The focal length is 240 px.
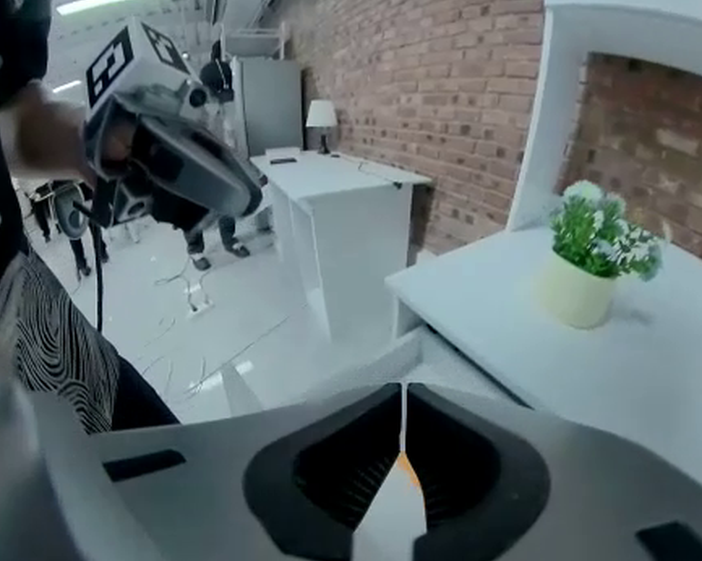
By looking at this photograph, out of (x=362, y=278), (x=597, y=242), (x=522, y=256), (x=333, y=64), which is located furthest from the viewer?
(x=333, y=64)

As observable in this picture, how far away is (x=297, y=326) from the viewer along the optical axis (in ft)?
4.482

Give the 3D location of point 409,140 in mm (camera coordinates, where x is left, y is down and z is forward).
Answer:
(-266, -693, 1066)

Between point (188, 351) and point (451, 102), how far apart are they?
1.717m

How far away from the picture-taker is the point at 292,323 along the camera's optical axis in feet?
4.546

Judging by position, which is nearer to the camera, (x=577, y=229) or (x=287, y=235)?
(x=577, y=229)

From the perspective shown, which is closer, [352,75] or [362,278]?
[362,278]

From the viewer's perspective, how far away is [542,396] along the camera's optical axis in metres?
0.184

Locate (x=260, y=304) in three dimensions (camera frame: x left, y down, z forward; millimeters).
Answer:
(566, 147, 1525)

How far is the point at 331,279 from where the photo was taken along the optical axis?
3.444ft

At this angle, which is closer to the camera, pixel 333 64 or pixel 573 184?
pixel 573 184

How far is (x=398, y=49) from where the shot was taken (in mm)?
896

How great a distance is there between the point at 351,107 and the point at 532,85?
3.903ft

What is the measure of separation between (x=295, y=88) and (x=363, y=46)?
96.6 centimetres

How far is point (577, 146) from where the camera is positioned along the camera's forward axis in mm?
455

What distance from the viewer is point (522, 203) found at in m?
0.456

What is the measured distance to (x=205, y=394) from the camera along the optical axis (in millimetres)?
1023

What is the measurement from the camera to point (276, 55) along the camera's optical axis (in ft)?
6.726

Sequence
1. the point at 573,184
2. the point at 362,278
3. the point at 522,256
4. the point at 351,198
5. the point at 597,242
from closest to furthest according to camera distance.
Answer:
the point at 597,242
the point at 522,256
the point at 573,184
the point at 351,198
the point at 362,278

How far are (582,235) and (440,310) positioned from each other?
0.211 m

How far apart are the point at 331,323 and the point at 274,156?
1128 mm

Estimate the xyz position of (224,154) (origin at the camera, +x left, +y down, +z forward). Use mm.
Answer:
(114, -106, 193)

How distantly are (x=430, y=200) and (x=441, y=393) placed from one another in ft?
3.719
